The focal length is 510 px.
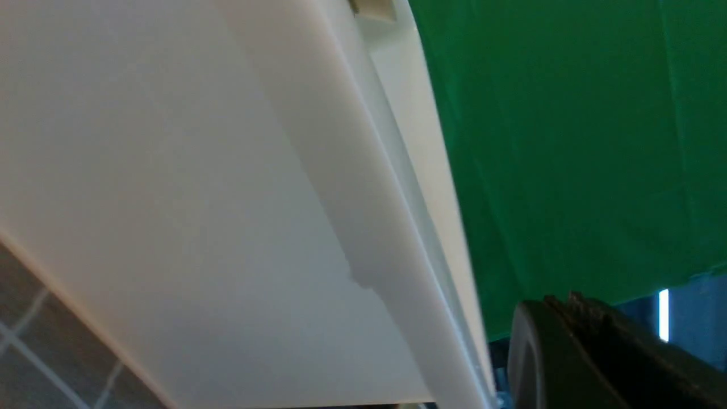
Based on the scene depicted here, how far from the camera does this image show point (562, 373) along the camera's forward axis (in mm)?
89

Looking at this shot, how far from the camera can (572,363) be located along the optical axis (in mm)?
91

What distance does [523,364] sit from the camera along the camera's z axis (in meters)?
0.112

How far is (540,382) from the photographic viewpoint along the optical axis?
89mm

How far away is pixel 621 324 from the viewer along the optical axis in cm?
10.1

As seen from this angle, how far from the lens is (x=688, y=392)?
81 millimetres

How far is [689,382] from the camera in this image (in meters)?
0.083

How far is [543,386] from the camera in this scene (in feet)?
0.285

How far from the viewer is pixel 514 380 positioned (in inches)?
4.60
